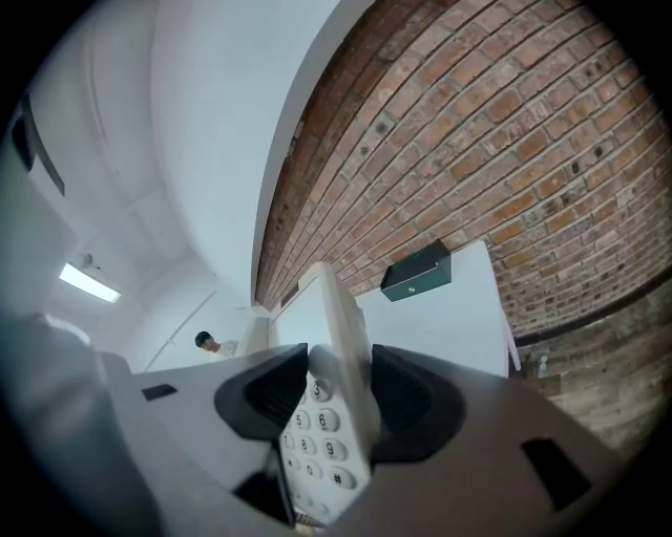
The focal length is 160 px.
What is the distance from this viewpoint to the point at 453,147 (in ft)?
0.989

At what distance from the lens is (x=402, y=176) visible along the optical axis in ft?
1.399

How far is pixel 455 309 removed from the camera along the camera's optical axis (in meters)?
0.343

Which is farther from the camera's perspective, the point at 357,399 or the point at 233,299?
the point at 233,299

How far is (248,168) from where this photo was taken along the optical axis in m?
0.512

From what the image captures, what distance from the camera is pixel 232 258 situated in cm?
133.9

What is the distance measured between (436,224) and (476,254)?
0.157m

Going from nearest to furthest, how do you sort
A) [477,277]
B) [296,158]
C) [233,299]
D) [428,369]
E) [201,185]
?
[428,369] → [477,277] → [296,158] → [201,185] → [233,299]

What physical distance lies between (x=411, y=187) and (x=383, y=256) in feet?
1.005

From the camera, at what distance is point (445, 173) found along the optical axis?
0.356 meters

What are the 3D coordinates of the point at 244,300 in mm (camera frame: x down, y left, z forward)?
(576, 1679, 2573)

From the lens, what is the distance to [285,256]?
3.587 ft

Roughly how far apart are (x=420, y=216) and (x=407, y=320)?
34.1 cm

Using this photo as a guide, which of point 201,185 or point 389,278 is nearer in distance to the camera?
point 389,278

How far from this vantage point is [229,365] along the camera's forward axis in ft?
0.217

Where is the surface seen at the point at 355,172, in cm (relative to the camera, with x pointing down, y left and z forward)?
(-32.7, -5.9, 49.0)

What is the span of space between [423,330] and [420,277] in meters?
0.161

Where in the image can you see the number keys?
(330,421)
